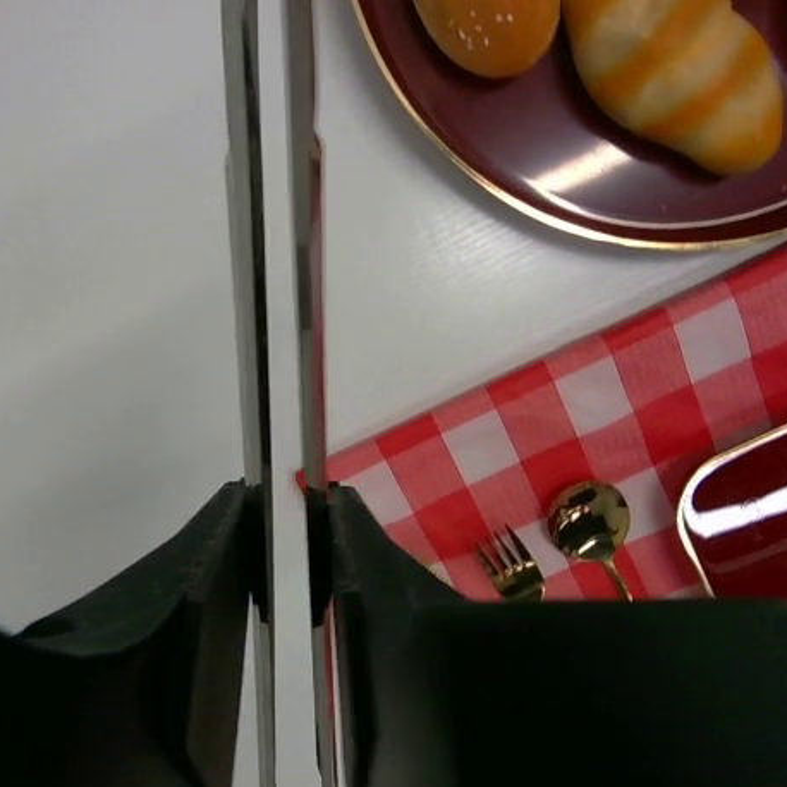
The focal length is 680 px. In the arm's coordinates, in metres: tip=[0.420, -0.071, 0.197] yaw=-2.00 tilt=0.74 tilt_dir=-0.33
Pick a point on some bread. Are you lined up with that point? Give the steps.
Bread: pixel (494, 38)
Where the gripper would land, going straight down: (338, 400)
Gap right in the image ≈ 0.065 m
Gap up in the image ≈ 0.149 m
Image right, in the arm's axes = (cos(yaw), sin(yaw)) = (cos(-2.00), sin(-2.00)) = (-0.416, -0.909)
Image up, in the arm's axes = (-sin(yaw), cos(yaw)) = (0.909, -0.416)
Move = gap right × image right + gap up × image up = 0.065 × (-0.416, -0.909) + 0.149 × (0.909, -0.416) = (0.108, -0.121) m
New position = tip + move = (0.420, -0.071) + (0.108, -0.121) = (0.528, -0.192) m
Length of the move = √(0.108² + (-0.121)²) = 0.162 m
Lined up (within 0.02 m)? 0.162 ≥ 0.02, so no
